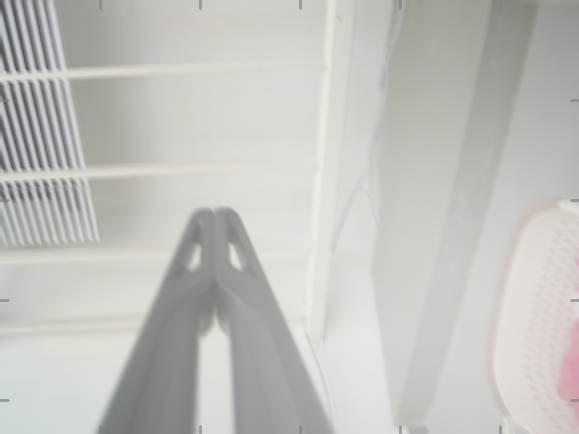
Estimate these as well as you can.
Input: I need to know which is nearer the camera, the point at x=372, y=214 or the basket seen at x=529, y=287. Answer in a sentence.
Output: The basket seen at x=529, y=287 sits closer.
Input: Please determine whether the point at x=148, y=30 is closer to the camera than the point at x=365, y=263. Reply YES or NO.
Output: YES
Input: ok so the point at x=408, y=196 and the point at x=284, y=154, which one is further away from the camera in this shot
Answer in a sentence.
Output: The point at x=284, y=154, it's more distant.
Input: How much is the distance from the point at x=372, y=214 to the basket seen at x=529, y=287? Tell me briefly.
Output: Best guess: 0.624 meters.
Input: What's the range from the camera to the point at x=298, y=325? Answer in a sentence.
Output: I'd estimate 1.005 meters.
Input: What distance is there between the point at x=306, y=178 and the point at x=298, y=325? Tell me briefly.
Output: Straight line: 0.381 meters.
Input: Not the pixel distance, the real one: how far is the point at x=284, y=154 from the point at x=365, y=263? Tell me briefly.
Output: Best guess: 0.360 meters.
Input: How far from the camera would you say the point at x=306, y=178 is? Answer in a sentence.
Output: The depth is 1.080 meters.
